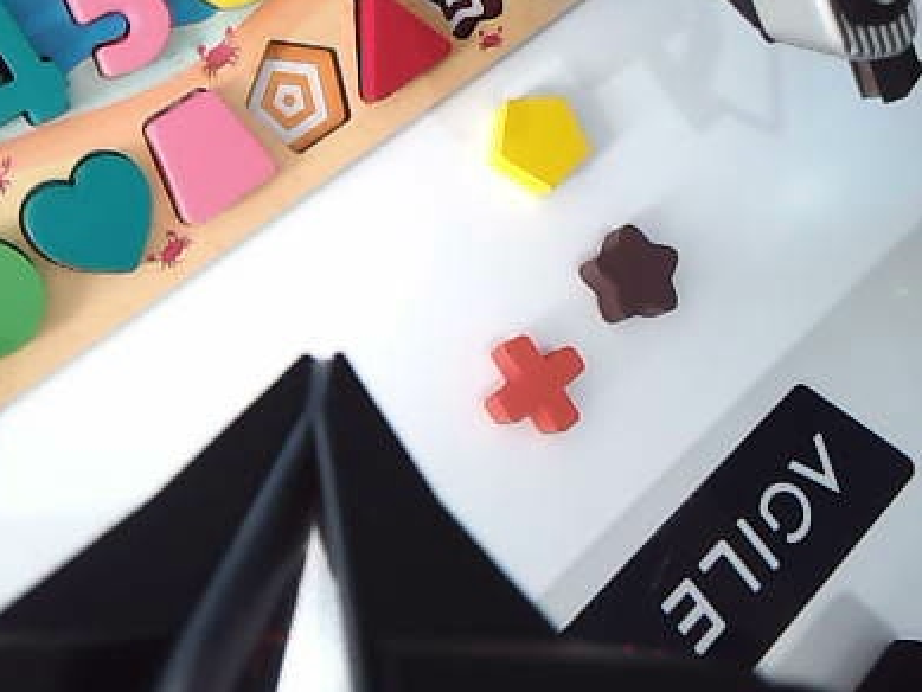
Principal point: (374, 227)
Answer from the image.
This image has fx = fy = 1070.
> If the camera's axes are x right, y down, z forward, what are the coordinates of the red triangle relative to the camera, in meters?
(0.009, -0.060, 0.356)
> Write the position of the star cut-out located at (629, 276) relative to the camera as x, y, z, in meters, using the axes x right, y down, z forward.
(0.088, 0.017, 0.372)
